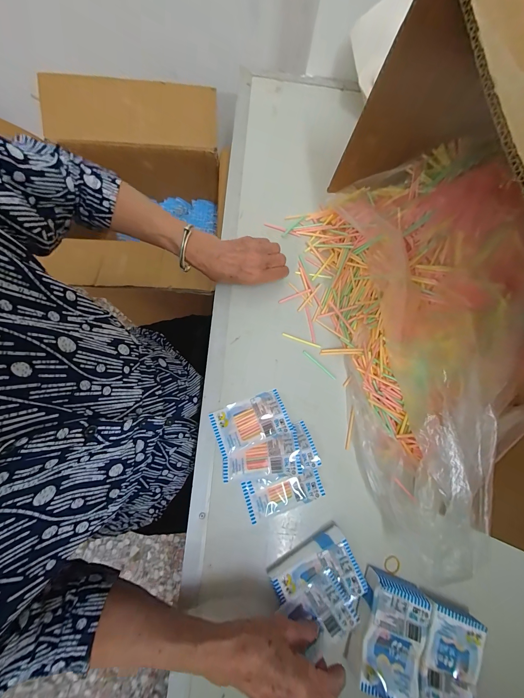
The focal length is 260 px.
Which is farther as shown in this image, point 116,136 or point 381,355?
point 116,136

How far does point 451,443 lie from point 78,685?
1.337 m

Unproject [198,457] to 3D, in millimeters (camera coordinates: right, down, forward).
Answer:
(-87, 152, 363)

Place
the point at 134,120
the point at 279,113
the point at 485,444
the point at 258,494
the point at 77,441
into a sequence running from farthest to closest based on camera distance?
the point at 134,120 > the point at 279,113 > the point at 258,494 > the point at 485,444 > the point at 77,441

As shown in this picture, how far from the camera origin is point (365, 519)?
0.348m

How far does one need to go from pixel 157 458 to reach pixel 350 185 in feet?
1.702

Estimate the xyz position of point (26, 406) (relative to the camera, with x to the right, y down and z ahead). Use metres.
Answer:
(-0.169, 0.042, 0.189)

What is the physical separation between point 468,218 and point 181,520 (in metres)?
0.652

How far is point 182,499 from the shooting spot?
0.442 meters

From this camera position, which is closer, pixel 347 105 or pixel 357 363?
pixel 357 363

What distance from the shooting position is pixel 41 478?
0.671ft

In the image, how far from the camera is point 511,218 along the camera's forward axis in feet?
1.131

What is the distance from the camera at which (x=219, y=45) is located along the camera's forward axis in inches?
26.68

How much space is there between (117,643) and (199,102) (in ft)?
3.037

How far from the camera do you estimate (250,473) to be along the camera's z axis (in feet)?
1.139

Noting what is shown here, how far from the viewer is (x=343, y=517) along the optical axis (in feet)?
1.130

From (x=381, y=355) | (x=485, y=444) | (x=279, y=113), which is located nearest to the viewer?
(x=485, y=444)

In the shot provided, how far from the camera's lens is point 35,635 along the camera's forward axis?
0.236 metres

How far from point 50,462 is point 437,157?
1.980ft

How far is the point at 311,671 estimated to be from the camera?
250 millimetres

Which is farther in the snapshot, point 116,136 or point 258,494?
point 116,136

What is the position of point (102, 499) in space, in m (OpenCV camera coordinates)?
(-0.159, 0.152, 0.261)

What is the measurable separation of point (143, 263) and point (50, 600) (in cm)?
51.0
